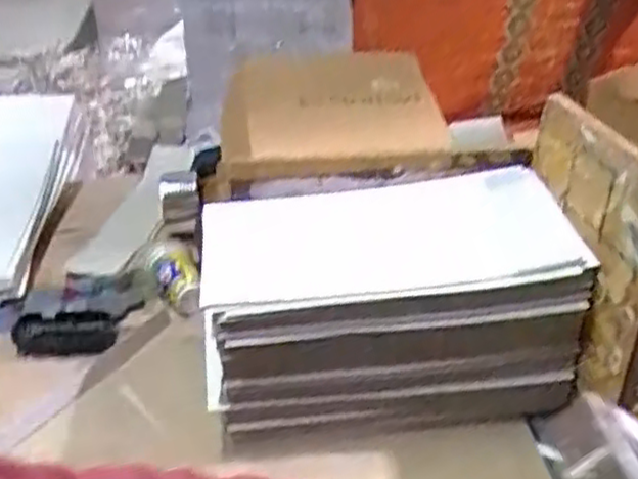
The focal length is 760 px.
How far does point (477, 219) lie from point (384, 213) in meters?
0.11

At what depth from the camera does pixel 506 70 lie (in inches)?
103.59

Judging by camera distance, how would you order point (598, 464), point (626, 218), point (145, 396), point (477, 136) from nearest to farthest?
point (598, 464)
point (626, 218)
point (145, 396)
point (477, 136)

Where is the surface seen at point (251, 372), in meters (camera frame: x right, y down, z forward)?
(-0.065, 0.127, 0.727)

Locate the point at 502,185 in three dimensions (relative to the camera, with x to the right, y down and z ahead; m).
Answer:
(0.208, -0.061, 0.859)

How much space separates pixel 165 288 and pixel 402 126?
0.39m

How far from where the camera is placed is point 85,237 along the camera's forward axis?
118.9 centimetres

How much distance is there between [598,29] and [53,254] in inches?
82.92

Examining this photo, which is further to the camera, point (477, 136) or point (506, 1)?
point (506, 1)

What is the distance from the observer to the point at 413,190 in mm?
865

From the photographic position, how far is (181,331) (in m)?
0.92

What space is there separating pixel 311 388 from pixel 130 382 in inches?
10.06

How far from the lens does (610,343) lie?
0.72 metres

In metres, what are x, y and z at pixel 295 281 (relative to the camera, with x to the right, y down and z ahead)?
(-0.028, 0.051, 0.907)

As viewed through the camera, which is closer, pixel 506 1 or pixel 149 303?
pixel 149 303

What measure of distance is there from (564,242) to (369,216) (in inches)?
8.65

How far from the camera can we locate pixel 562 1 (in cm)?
247.8

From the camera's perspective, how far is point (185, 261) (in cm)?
95.9

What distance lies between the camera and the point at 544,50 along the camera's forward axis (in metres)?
2.61

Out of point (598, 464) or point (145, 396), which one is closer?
point (598, 464)

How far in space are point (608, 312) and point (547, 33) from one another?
2.08 m

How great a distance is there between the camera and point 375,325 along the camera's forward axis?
0.72 metres

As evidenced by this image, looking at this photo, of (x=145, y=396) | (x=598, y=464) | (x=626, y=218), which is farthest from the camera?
(x=145, y=396)
